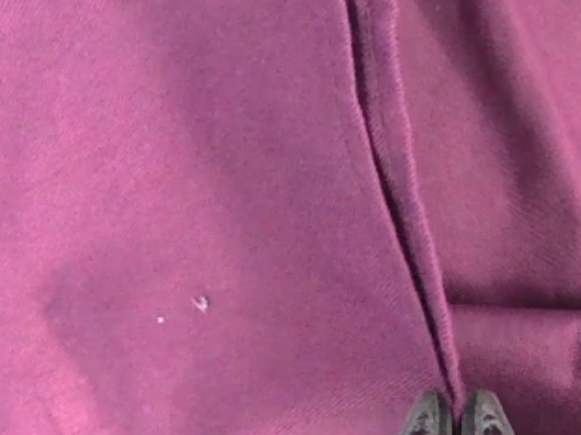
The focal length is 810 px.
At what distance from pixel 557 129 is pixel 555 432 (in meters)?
0.090

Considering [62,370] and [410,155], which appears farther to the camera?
[62,370]

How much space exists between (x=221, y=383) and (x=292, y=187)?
63 millimetres

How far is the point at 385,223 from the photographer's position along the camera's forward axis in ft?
0.664

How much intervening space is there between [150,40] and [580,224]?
11.9 centimetres

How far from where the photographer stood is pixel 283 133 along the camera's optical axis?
211 millimetres

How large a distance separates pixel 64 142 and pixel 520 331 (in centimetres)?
13.0

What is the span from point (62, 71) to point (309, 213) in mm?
69

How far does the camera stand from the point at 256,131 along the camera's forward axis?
0.703ft

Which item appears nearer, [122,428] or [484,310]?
[484,310]

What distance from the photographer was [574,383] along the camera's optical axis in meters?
0.220

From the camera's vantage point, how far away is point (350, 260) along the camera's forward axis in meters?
0.212

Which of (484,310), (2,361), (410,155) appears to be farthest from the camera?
(2,361)

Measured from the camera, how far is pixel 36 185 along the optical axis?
9.05 inches

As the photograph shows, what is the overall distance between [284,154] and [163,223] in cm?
4.1

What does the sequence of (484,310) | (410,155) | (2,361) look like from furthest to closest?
(2,361), (484,310), (410,155)

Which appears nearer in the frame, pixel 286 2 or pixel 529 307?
pixel 286 2

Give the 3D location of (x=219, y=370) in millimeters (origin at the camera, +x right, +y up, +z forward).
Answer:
(-19, -44, 237)

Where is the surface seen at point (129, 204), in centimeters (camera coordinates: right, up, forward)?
(-4.1, 0.3, 23.0)

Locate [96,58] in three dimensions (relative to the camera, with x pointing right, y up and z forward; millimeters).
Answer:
(-45, 38, 217)

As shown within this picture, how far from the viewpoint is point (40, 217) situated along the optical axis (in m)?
0.232

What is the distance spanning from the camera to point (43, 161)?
0.747 feet

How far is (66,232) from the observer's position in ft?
0.766
